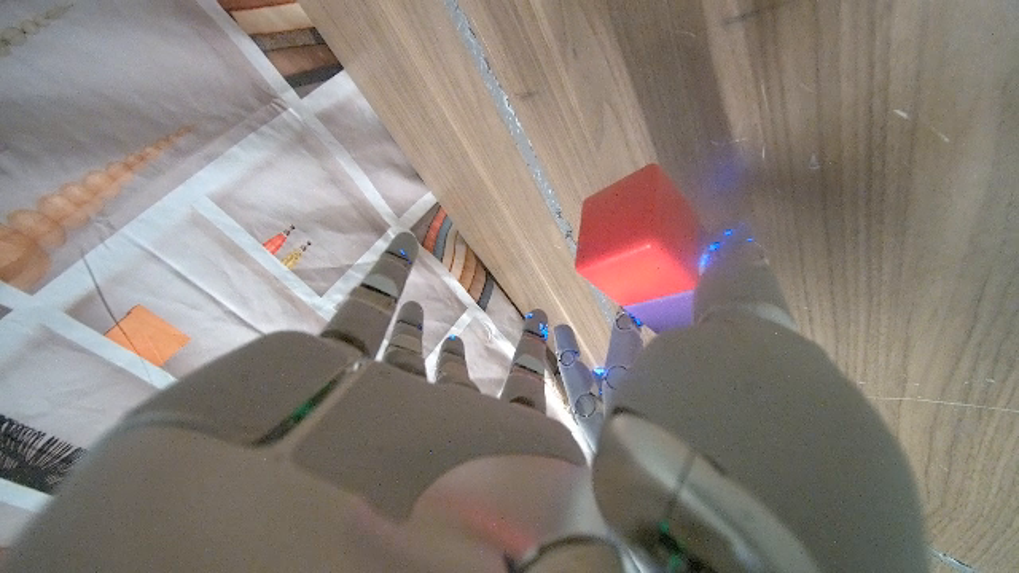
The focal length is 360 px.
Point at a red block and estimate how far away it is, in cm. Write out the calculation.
Position in the image: (639, 236)
Edge pixels: (583, 274), (695, 213)
Apparent size = √((695 − 583)² + (274 − 213)²) = 128 px
True size ≈ 5.6 cm
Distance from the camera = focal length × true size / apparent size = 360 × 5.6 / 128 = 15.7 cm
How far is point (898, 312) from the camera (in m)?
0.207
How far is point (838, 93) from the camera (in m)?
0.157
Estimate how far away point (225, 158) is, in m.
0.396
